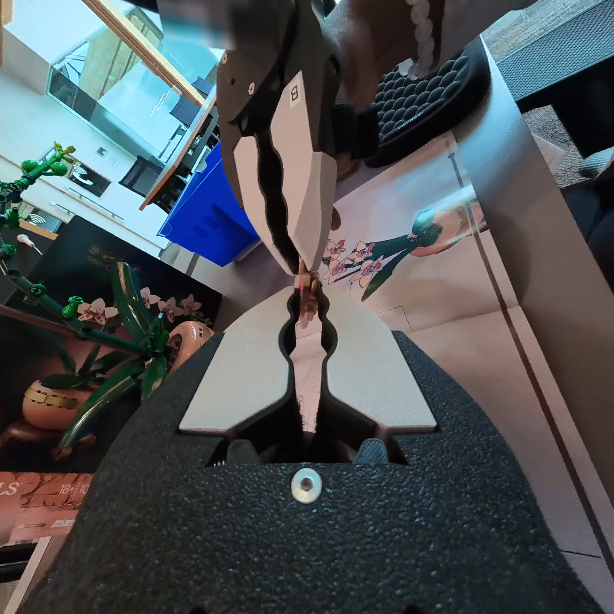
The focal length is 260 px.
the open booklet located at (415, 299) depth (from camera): 177 mm
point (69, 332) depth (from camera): 195 mm
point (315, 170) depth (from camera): 120 mm
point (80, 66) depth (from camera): 3893 mm
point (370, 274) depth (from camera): 215 mm
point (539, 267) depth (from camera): 137 mm
